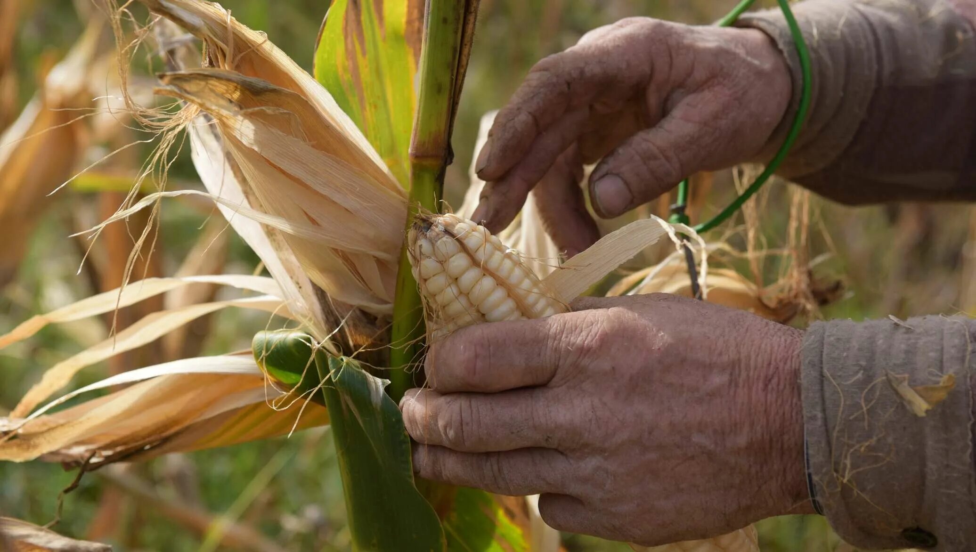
Query: What's the distance to the papery husk leaf @ 134,340 from the camera position (metres)?
Result: 0.510 m.
Query: Need the closer of the brown dried leaf @ 922,392 and the green corn leaf @ 288,362 to the camera.
Result: The brown dried leaf.
Query: What's the as-the-crow-flies distance from the green corn leaf @ 288,362 to the papery husk leaf @ 134,340 (metres)?
Result: 0.093 m.
Query: Could you check if the corn cob is closer to the camera than 0.6 m?
Result: Yes.
